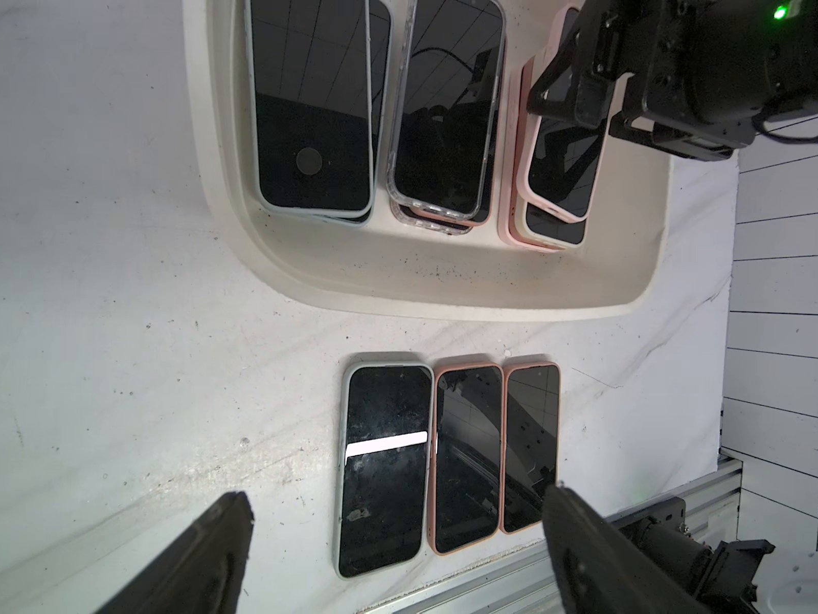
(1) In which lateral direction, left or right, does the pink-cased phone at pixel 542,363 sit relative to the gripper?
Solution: right
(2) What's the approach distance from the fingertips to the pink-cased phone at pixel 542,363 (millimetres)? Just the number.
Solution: 216
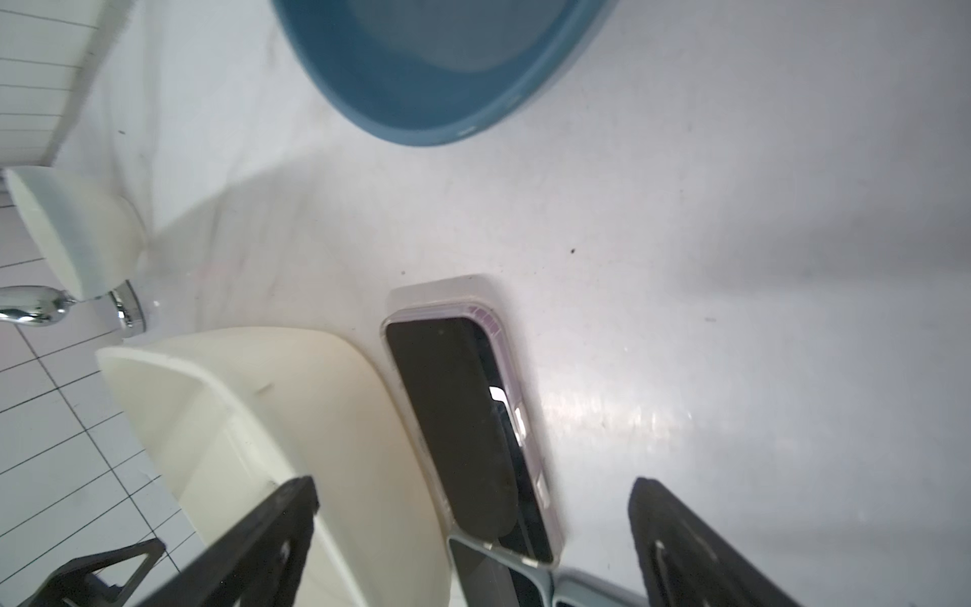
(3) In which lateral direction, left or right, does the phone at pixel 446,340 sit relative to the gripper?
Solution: left
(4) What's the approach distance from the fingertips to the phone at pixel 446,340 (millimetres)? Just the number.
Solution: 81
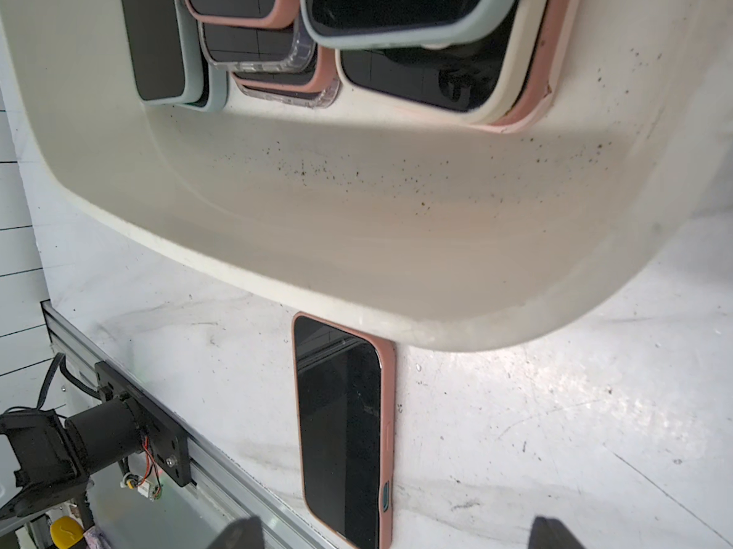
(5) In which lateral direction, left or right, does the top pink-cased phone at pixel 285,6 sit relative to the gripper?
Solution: left
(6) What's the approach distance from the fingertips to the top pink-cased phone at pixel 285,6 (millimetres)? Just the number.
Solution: 141
